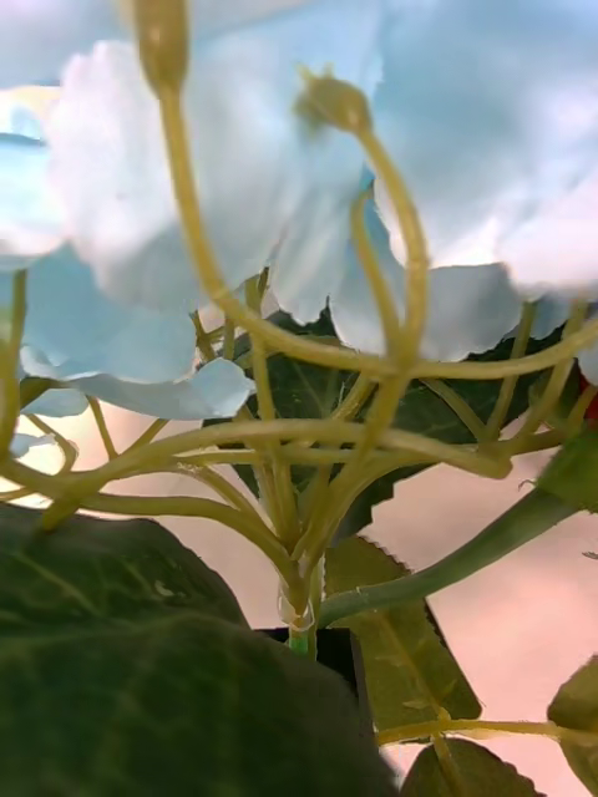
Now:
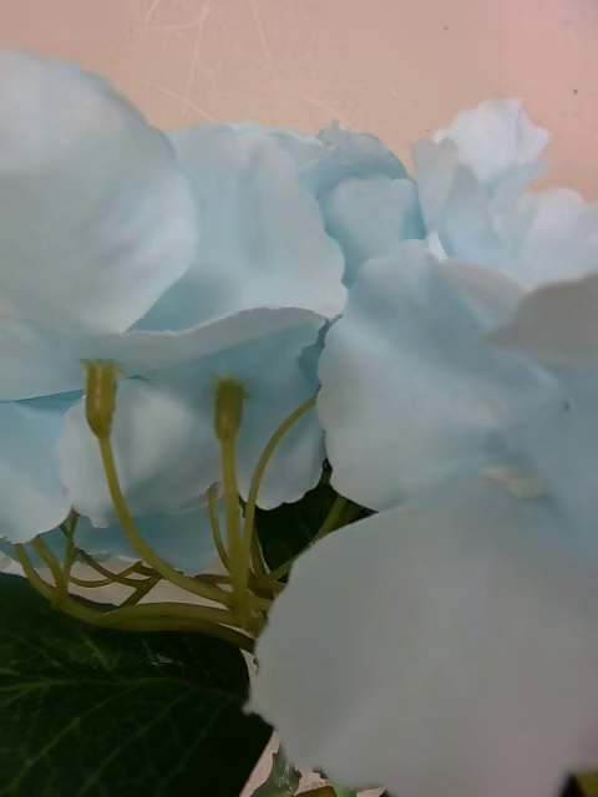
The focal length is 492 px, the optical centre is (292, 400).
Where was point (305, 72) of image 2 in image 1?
out of view
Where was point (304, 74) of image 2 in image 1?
out of view
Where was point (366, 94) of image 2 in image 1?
out of view
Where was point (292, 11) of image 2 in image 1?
out of view
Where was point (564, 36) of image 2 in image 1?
out of view
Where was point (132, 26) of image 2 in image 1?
out of view
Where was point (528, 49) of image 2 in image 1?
out of view
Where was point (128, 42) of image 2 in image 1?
out of view
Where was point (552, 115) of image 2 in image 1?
out of view
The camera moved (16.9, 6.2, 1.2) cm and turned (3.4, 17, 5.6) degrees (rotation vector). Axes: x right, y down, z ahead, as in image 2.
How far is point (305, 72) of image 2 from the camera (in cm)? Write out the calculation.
In image 1: out of view, so can't triangulate
Depth ≈ 12.3 cm
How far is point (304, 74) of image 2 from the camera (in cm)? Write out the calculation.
In image 1: out of view, so can't triangulate
Depth ≈ 12.3 cm
